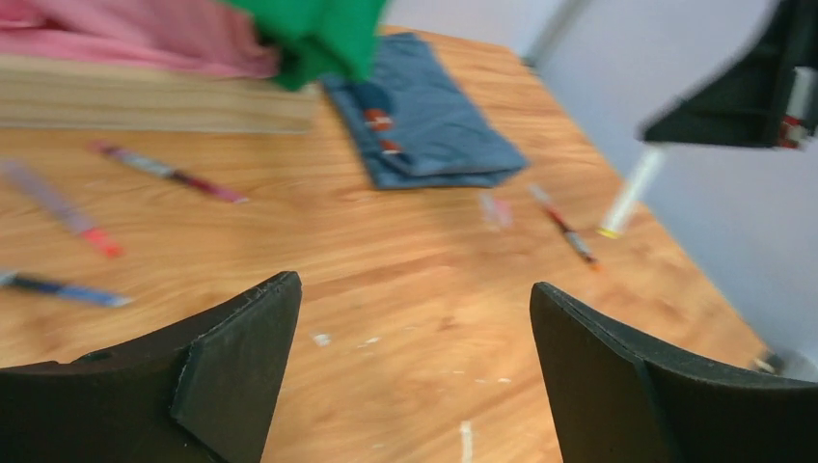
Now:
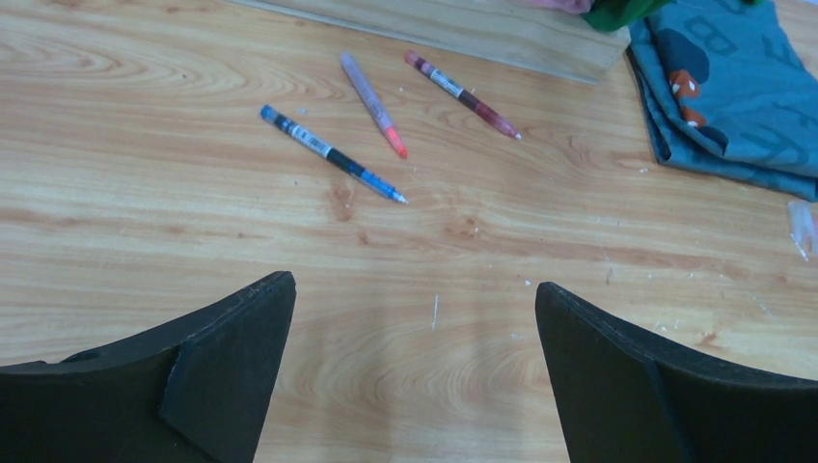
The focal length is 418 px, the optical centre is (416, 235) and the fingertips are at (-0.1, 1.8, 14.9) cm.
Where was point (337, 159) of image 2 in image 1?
[28, 282]
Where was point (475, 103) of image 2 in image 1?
[188, 179]
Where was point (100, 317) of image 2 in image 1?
out of view
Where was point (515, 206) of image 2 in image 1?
[253, 268]
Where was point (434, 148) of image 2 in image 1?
[150, 236]
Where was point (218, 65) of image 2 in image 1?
out of view
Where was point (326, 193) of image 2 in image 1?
[15, 328]
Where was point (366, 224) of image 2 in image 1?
[84, 343]
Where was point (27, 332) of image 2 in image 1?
out of view
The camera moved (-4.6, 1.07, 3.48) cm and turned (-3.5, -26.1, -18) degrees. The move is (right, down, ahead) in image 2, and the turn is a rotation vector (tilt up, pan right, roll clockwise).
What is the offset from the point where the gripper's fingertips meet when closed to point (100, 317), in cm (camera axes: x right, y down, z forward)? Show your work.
In image 1: out of view, so can't triangulate
Depth by eye ≈ 22.0 cm
Right of the camera ≈ -16.9 cm
Down from the camera ≈ 4.4 cm
Offset = (right, down, depth) − fingertips = (-16.9, 4.4, 22.0) − (-0.1, 1.8, 14.9) = (-16.8, 2.6, 7.1) cm
Between the fingers? no
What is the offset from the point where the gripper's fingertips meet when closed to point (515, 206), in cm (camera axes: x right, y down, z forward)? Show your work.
In image 1: (253, 268)
Lens distortion: small
With the camera's turn undone = (253, 268) rotated by (3.5, 26.1, 18) degrees = (450, 221)
Disparity in x = 450 − 515 = -65 px
Pixels from centre = 450 − 416 = 34 px
Depth = (focal length × move right − pixels from centre × move ahead) ÷ disparity = (418 × (-4.6) − 34 × 3.48) ÷ (-65) = (-1922.8 − 118.32) ÷ (-65) = -2041.12 ÷ (-65) = 31.4 cm
Right of the camera = (x − centre x) × depth ÷ focal length = (515 − 416) × 31.4 ÷ 418 = 7.4 cm
Down from the camera = (y − centre y) × depth ÷ focal length = (206 − 235) × 31.4 ÷ 418 = -2.2 cm
Offset = (right, down, depth) − fingertips = (7.4, -2.2, 31.4) − (-0.1, 1.8, 14.9) = (7.5, -4.0, 16.5) cm
Between the fingers? no
